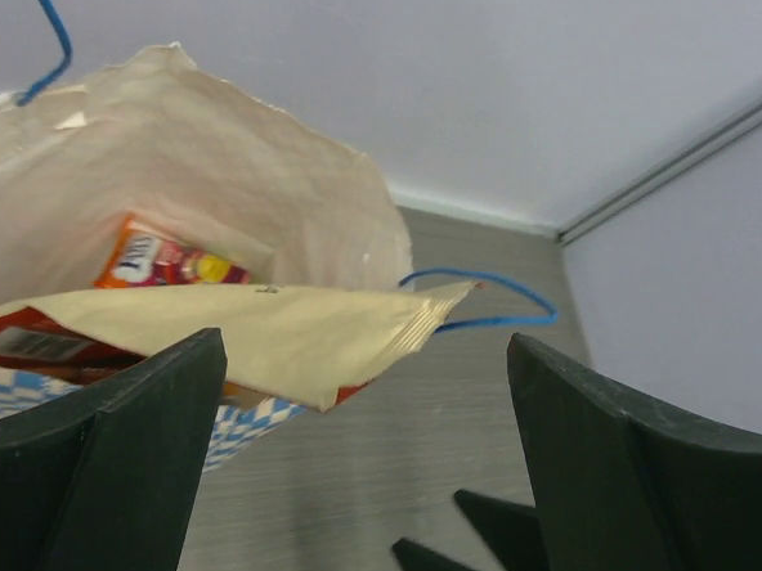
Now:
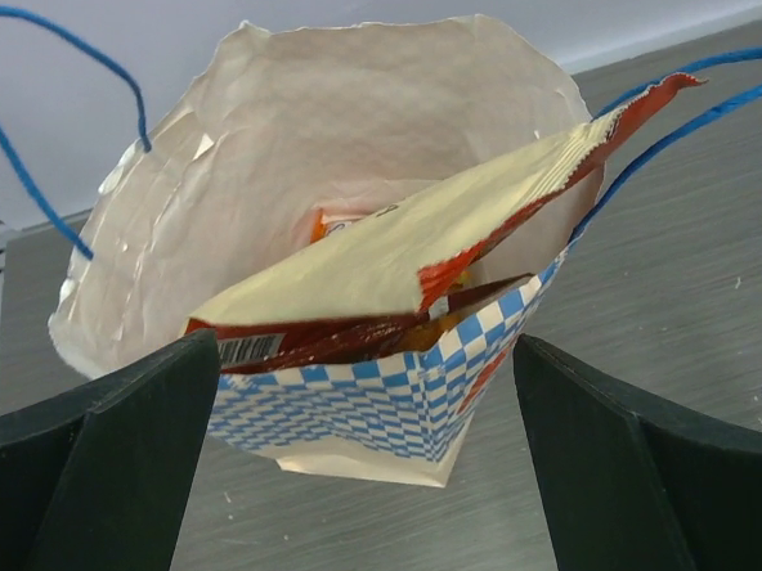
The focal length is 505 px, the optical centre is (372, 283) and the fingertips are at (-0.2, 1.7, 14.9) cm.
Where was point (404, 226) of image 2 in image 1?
[289, 319]
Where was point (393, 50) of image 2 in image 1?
[287, 137]
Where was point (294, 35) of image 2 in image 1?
[217, 82]
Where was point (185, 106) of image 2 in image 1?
[82, 83]
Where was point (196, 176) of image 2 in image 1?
[46, 144]
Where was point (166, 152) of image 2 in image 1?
[36, 112]
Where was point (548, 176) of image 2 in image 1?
[408, 335]
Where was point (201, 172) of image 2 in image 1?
[53, 142]
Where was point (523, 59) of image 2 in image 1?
[380, 201]
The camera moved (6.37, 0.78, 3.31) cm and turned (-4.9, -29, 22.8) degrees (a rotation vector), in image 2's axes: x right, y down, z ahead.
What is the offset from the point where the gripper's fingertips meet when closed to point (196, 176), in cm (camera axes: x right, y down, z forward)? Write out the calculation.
Match in image 1: (46, 144)
Lens distortion: small
Corrected for the turn = (46, 144) rotated by (4.9, 29, -22.8) degrees = (300, 196)
Shift in x = 300 - 196 = 104 px
Pixels from centre = 300 - 372 = -72 px
Depth = (focal length * move right - pixels from centre * move ahead) / shift = (505 * 6.37 - (-72) * 3.31) / 104 = (3216.85 - (-238.32)) / 104 = 3455.17 / 104 = 33.2 cm
Right of the camera = (x - centre x) * depth / focal length = (196 - 372) * 33.2 / 505 = -11.6 cm
Down from the camera = (y - centre y) * depth / focal length = (176 - 283) * 33.2 / 505 = -7.0 cm
From the fingertips = (right, down, depth) - fingertips = (-11.6, -7.0, 33.2) - (-0.2, 1.7, 14.9) = (-11.4, -8.7, 18.3) cm
Between the fingers? no
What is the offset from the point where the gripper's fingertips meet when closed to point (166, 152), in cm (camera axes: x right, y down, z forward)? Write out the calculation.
Match in image 1: (36, 112)
Lens distortion: small
Corrected for the turn = (36, 112) rotated by (4.9, 29, -22.8) degrees = (284, 176)
Shift in x = 284 - 166 = 118 px
Pixels from centre = 284 - 372 = -88 px
Depth = (focal length * move right - pixels from centre * move ahead) / shift = (505 * 6.37 - (-88) * 3.31) / 118 = (3216.85 - (-291.28)) / 118 = 3508.13 / 118 = 29.7 cm
Right of the camera = (x - centre x) * depth / focal length = (166 - 372) * 29.7 / 505 = -12.1 cm
Down from the camera = (y - centre y) * depth / focal length = (152 - 283) * 29.7 / 505 = -7.7 cm
From the fingertips = (right, down, depth) - fingertips = (-12.1, -7.7, 29.7) - (-0.2, 1.7, 14.9) = (-11.9, -9.4, 14.8) cm
Between the fingers? no
